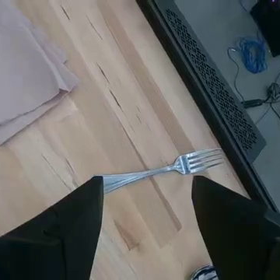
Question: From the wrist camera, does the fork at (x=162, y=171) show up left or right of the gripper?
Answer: right

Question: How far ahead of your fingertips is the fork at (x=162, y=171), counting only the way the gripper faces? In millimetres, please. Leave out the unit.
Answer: 204

